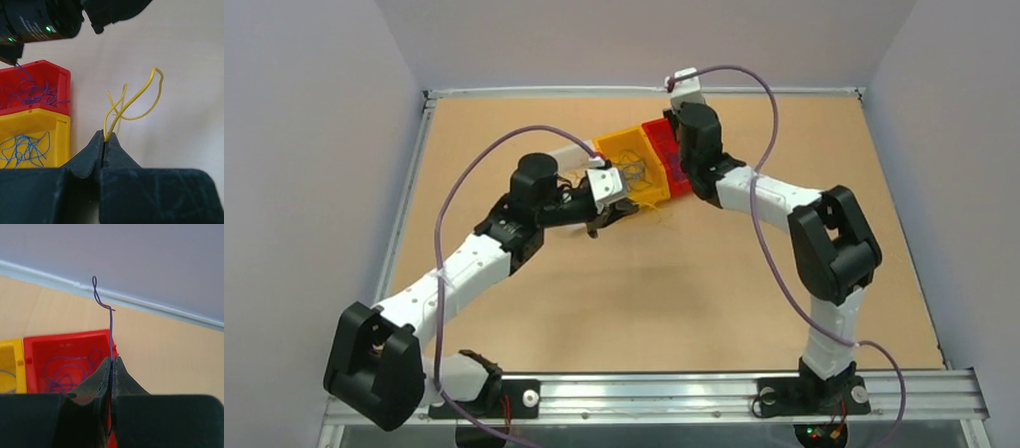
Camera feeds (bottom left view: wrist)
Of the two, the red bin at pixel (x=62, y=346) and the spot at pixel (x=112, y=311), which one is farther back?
the spot at pixel (x=112, y=311)
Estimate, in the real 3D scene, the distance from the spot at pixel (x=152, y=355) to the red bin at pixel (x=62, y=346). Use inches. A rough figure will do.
roughly 7 inches
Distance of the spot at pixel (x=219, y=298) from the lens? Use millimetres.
roughly 425 millimetres
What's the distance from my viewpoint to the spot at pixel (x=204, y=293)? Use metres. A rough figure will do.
roughly 0.42 metres
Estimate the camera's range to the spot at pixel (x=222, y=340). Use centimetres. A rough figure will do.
roughly 45 centimetres
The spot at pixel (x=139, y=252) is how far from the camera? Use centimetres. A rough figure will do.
roughly 34 centimetres
